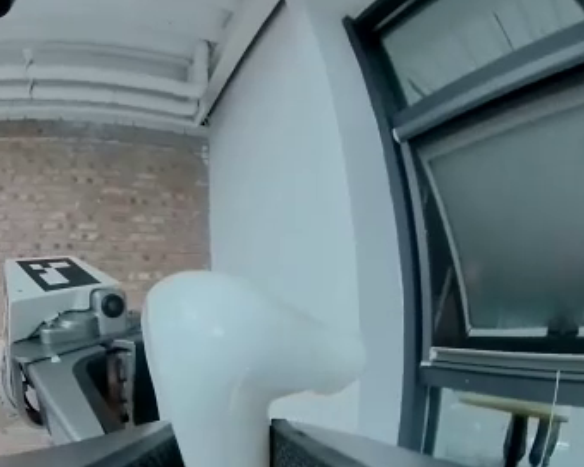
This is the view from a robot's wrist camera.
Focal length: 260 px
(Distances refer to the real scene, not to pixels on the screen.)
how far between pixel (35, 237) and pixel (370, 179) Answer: Roughly 1.672 metres.
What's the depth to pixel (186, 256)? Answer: I'd say 1.568 metres.
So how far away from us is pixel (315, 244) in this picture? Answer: Around 0.892 metres.
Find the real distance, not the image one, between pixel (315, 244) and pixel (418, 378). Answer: Somewhere around 0.584 metres.
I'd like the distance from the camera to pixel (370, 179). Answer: It's roughly 0.885 metres from the lens.
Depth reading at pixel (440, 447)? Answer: It's roughly 0.853 metres from the lens.
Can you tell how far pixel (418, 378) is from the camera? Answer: Depth: 0.794 metres.
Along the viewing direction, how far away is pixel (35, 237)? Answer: 1.022 metres or so.
